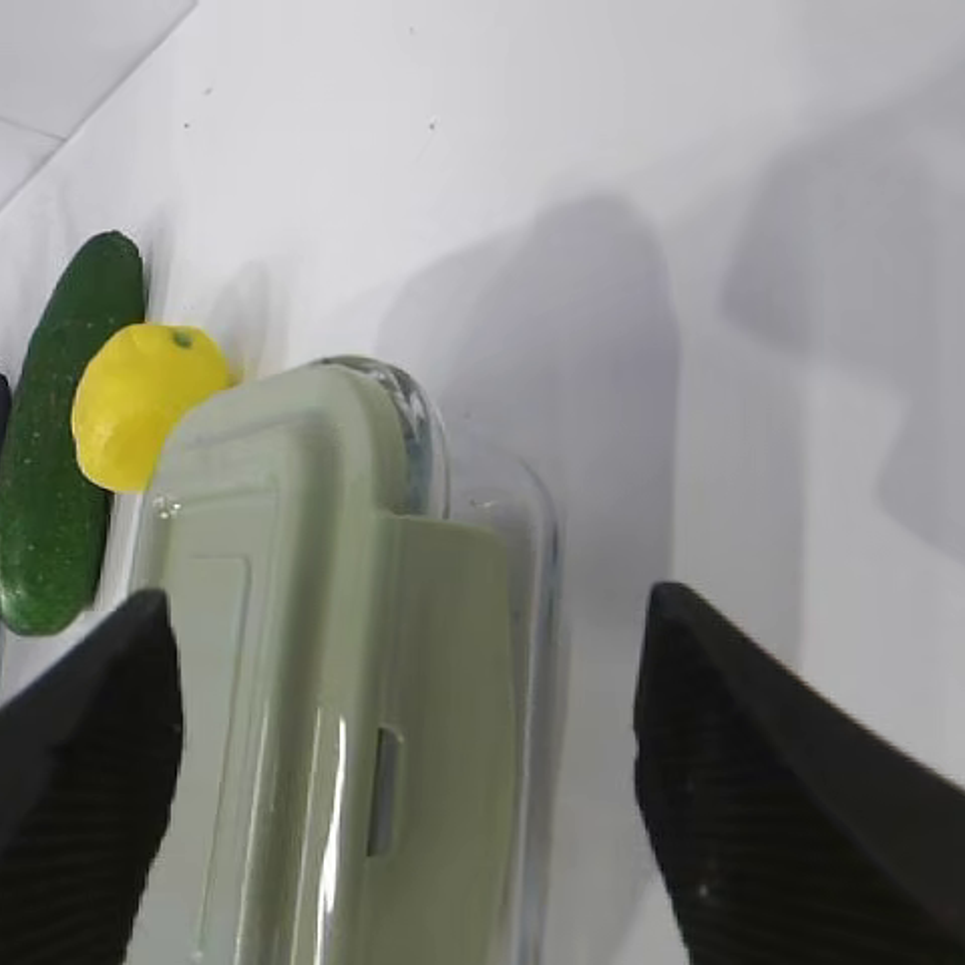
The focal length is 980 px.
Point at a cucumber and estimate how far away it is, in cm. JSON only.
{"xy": [51, 513], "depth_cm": 39.1}
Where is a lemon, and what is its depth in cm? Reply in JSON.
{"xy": [153, 370], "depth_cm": 30.9}
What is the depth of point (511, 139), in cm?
23.8
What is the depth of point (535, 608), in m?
0.202
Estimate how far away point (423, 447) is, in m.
0.162
